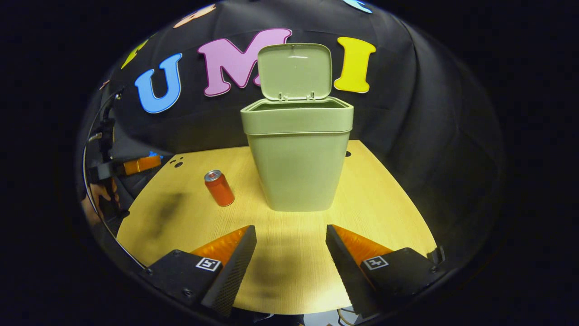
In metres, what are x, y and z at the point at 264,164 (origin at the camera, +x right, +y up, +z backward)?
(-0.049, 0.008, -0.282)

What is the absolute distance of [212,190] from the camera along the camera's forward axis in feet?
1.181

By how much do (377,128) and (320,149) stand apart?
0.549 m

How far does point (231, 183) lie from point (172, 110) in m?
0.493

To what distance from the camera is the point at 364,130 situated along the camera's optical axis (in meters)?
0.624

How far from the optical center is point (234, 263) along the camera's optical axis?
0.076m

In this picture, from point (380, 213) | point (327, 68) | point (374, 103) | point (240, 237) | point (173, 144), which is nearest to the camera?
point (240, 237)

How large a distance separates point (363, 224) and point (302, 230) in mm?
161

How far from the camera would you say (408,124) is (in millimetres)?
516

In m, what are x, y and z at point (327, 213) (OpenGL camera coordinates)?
(0.100, -0.138, -0.361)

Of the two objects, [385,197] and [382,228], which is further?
[385,197]

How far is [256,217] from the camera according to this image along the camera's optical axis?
368 mm

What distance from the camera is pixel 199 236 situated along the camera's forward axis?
0.998ft

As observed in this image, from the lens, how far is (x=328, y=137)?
0.233 metres

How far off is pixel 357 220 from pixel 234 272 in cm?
34.6

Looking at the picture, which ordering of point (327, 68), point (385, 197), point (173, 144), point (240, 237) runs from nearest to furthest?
point (240, 237) → point (327, 68) → point (385, 197) → point (173, 144)

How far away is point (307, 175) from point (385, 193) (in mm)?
300

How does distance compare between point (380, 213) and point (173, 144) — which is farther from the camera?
point (173, 144)

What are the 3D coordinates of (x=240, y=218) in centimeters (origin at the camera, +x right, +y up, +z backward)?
(-13.4, -15.9, -36.3)

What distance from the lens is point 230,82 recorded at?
41.9 centimetres

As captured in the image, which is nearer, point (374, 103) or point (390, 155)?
point (374, 103)

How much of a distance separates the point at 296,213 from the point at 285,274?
0.188 meters

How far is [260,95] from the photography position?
48.0cm
